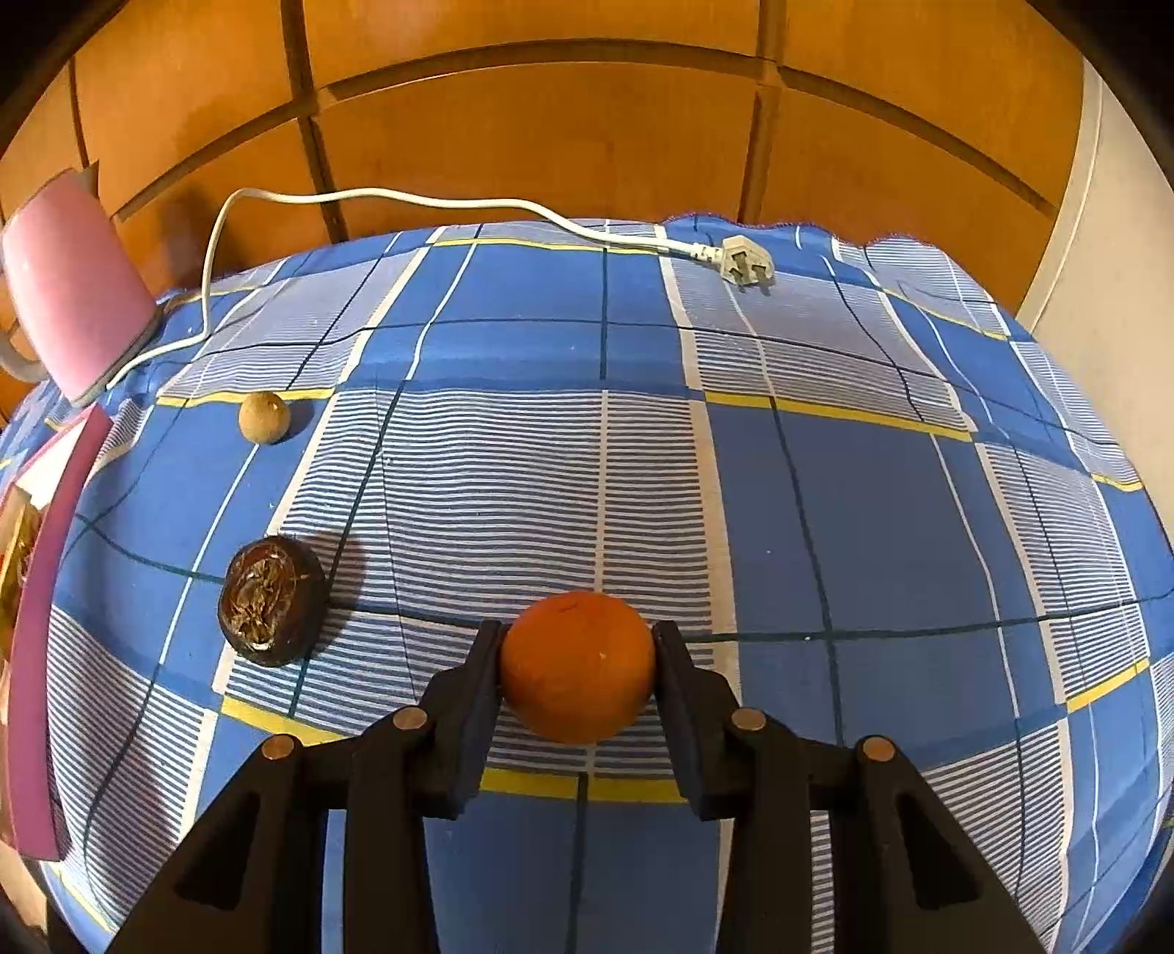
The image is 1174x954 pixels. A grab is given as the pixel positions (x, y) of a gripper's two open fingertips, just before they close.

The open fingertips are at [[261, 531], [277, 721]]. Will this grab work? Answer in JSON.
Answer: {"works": true}

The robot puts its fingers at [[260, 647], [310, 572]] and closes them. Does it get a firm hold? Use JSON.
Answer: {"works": false, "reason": "too_narrow"}

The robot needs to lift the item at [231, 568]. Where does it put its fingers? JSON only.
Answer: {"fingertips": [[241, 688], [332, 532]]}

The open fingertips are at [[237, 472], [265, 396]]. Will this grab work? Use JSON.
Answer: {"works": true}

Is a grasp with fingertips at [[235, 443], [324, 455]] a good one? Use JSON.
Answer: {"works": false, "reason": "slips"}

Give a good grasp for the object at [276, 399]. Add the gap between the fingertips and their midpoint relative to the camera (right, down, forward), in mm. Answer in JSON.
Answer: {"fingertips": [[232, 436], [309, 418]], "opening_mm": 51, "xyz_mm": [-150, -41, 179]}

